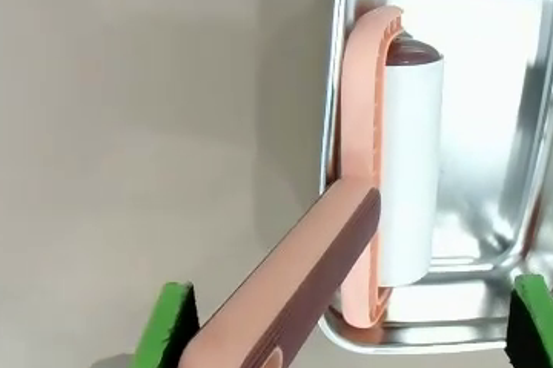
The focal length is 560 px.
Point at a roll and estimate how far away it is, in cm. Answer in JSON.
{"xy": [413, 68], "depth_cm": 20.0}
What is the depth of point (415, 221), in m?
0.227
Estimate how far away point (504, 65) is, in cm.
25.5
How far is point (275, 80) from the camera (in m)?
0.248
